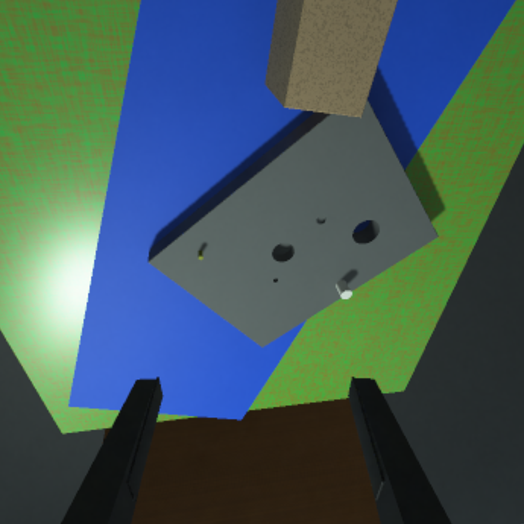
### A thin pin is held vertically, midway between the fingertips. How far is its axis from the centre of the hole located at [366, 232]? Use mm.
146

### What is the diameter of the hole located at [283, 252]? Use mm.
21

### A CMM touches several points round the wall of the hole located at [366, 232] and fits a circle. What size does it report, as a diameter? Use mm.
26

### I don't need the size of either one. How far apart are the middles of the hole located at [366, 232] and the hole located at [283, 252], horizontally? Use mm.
78

